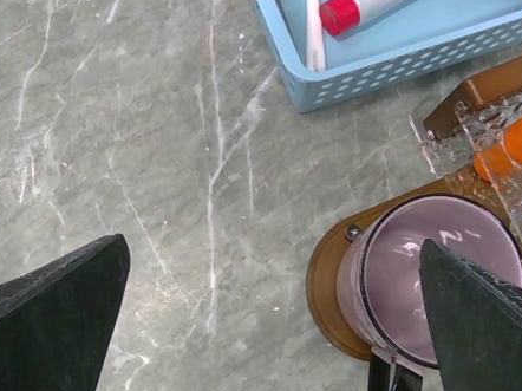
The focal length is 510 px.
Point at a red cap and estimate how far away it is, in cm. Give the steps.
Position in the image: (340, 10)
Endpoints: (321, 23), (356, 4)
Size in the image = sqrt((356 - 321)^2 + (23 - 4)^2) = 40 px
Physical size: about 2.9 cm
Distance from the camera = focal length * physical size / size in the image = 510 * 2.9 / 40 = 37.0 cm
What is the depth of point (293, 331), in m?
0.355
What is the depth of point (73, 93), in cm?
37.6
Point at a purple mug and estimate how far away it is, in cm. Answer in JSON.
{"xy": [361, 286], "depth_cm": 25.3}
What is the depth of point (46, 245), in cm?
35.0
